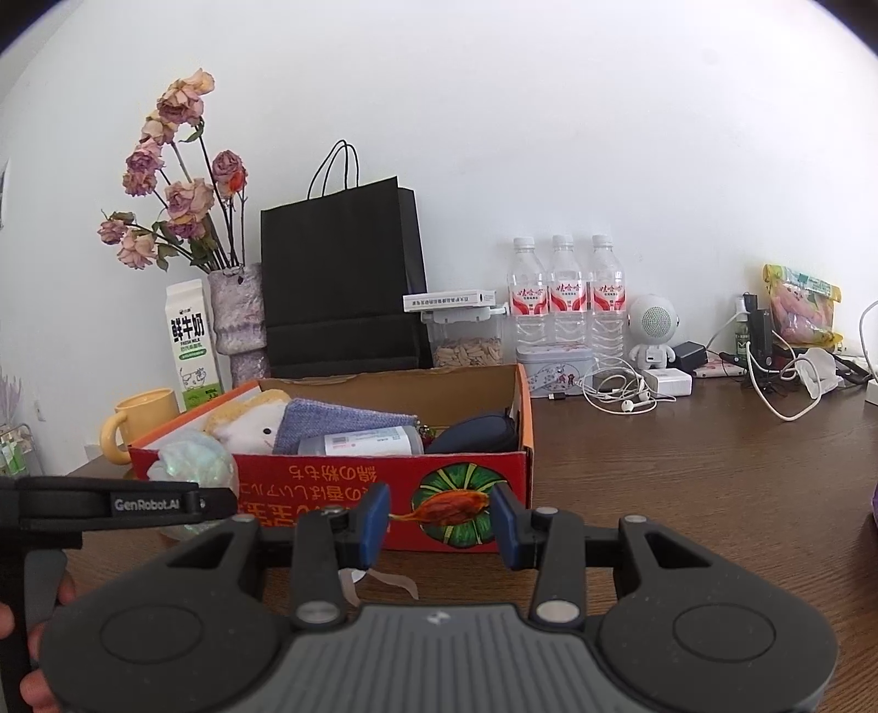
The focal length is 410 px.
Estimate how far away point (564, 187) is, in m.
0.59
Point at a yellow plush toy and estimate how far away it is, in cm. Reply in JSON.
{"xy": [245, 426], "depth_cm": 31.2}
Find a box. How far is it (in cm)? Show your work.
Position in the image: (556, 367)
Opposite edges: (556, 345), (557, 392)
Apparent size = √((557 − 556)² + (392 − 345)²) = 47 px
Actual size ≈ 6.4 cm
Distance = focal length × actual size / apparent size = 410 × 6.4 / 47 = 55.8 cm
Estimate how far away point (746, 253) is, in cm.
54.8
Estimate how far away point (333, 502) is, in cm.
24.8
